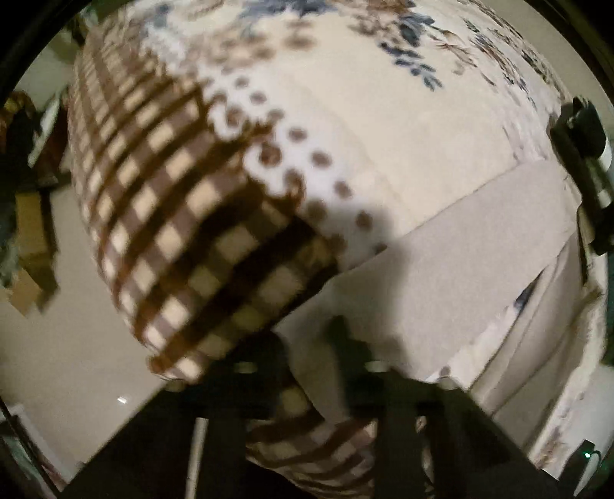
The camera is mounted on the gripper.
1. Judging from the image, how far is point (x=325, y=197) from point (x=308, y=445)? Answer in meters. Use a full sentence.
From point (x=325, y=197) to point (x=308, y=445) it is 0.147 m.
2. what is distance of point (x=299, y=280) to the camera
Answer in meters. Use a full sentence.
The depth of point (x=299, y=280) is 0.117 m.
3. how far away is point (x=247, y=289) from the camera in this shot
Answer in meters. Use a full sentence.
From where the picture was taken, point (x=247, y=289) is about 0.113 m away.
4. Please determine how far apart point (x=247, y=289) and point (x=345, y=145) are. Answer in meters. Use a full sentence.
Measured in 3D, the distance from point (x=247, y=289) to point (x=345, y=145) is 0.096 m.
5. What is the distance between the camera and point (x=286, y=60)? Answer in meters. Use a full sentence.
The camera is separated from point (x=286, y=60) by 0.122 m.
